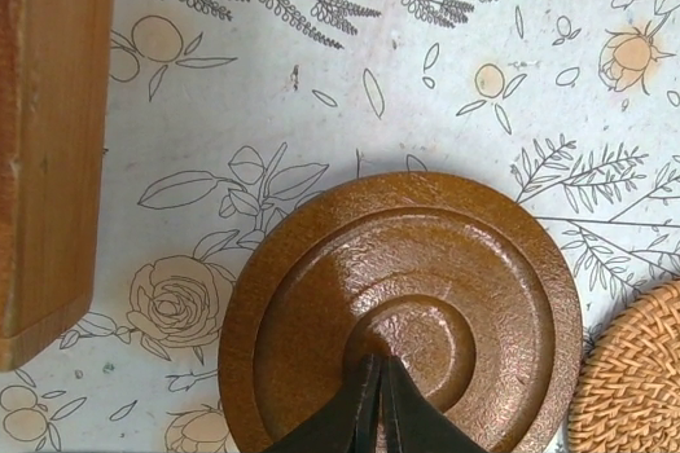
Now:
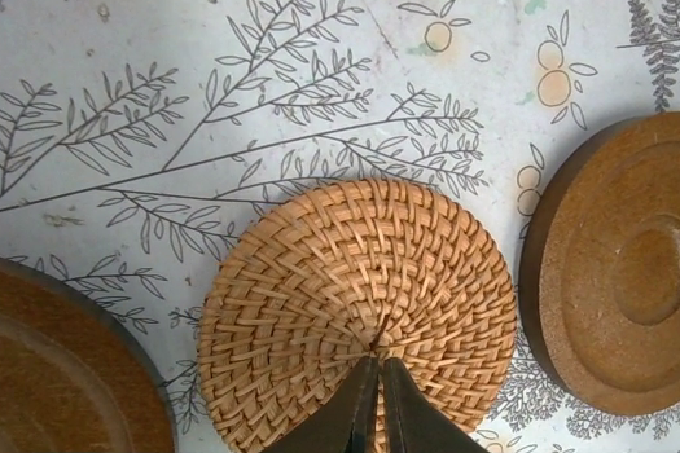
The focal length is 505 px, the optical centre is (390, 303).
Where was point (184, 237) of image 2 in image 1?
[600, 273]
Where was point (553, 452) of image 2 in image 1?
out of view
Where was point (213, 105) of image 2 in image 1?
[657, 186]
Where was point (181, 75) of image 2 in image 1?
[649, 160]
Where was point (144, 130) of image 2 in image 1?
[611, 189]
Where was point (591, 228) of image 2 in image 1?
out of view
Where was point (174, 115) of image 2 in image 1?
[632, 186]
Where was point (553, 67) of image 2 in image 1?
out of view
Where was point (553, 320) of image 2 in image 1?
out of view
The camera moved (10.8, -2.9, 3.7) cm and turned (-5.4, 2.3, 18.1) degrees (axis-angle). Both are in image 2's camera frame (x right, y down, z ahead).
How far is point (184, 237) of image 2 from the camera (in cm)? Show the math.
Match in image 1: (600, 273)
Lens distortion: small
Corrected for the turn = (600, 273) rotated by (5.4, -2.3, -18.1) degrees = (553, 165)
Shift in x = 553 − 184 = 369 px
Pixels from centre = 553 − 390 = 163 px
Depth = (focal length × move right − pixels from centre × move ahead) / shift = (505 × 10.8 − 163 × 3.7) / 369 = (5454 − 603.1) / 369 = 4850.9 / 369 = 13.1 cm
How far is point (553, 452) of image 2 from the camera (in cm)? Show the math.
Match in image 1: out of view, so can't triangulate
Depth ≈ 19.3 cm
